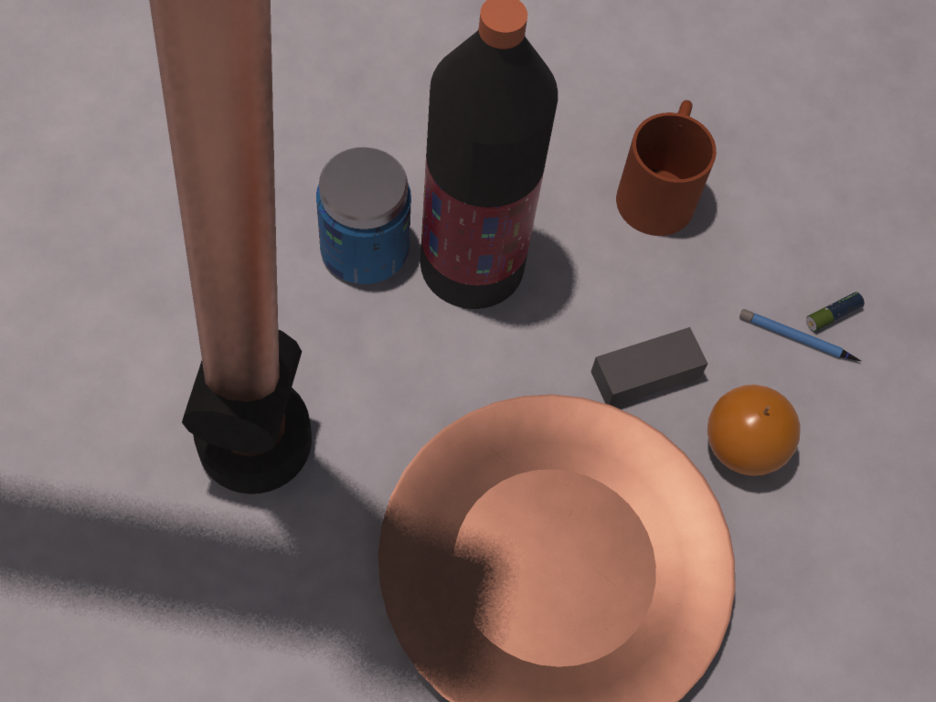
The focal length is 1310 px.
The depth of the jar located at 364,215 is 1.001 m.
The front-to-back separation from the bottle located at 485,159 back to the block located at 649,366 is 0.147 m.
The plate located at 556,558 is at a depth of 0.989 m.
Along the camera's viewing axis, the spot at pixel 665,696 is 0.932 m out.
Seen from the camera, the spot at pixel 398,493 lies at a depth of 0.987 m.
